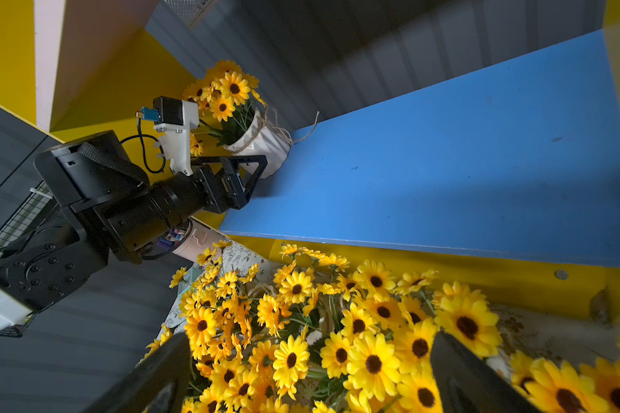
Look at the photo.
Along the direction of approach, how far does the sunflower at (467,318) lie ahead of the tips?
~54 mm

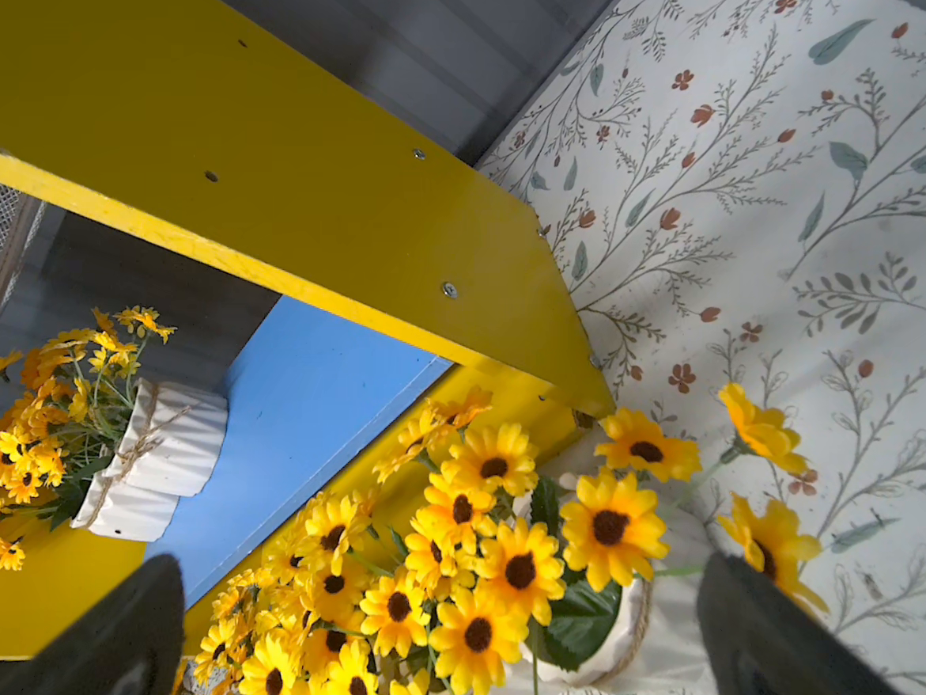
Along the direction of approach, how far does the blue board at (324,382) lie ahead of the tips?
~245 mm

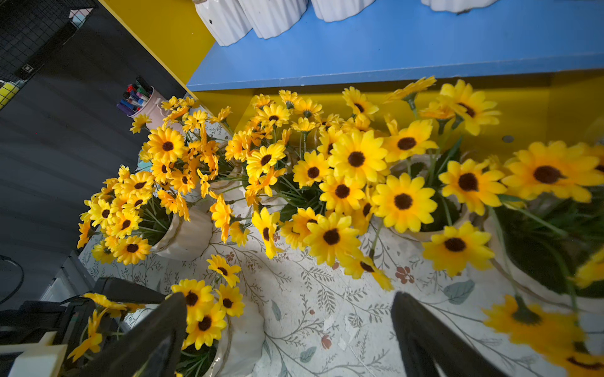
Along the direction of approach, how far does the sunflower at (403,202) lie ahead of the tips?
~70 mm

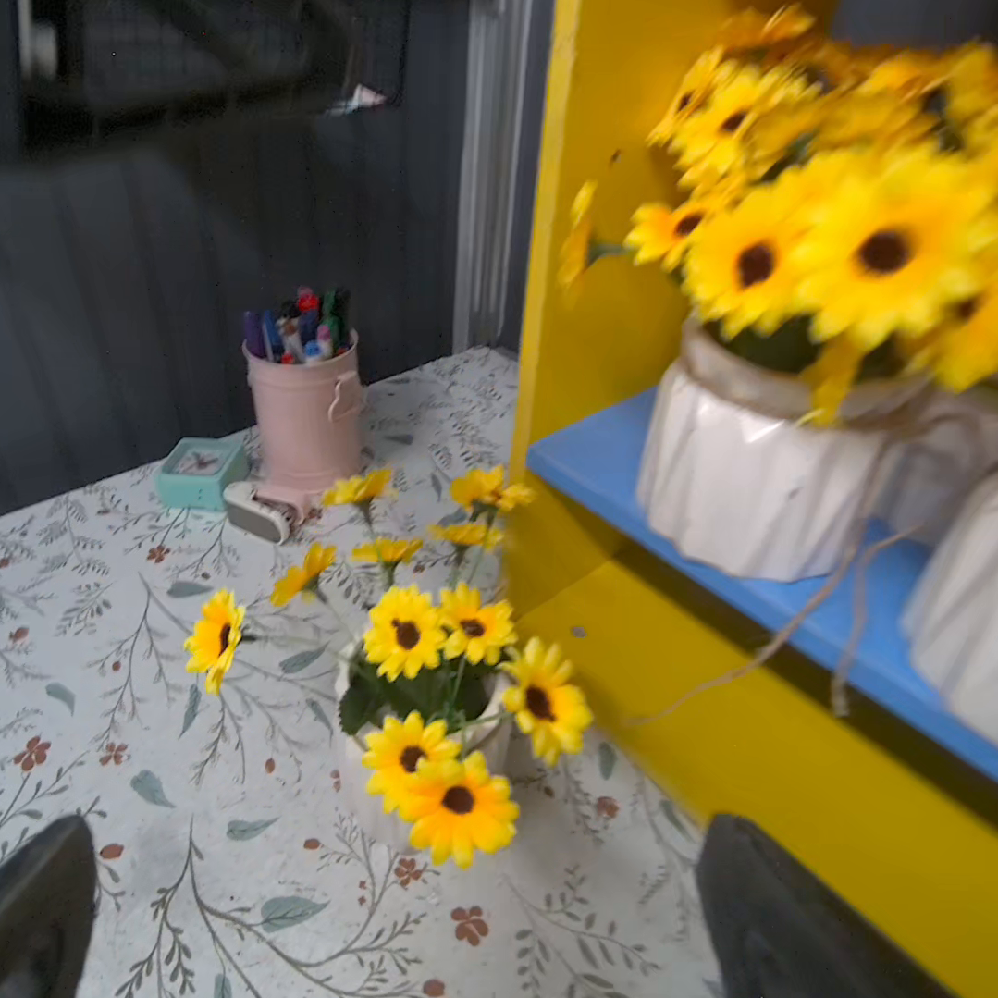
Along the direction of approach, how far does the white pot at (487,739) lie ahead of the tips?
~116 mm

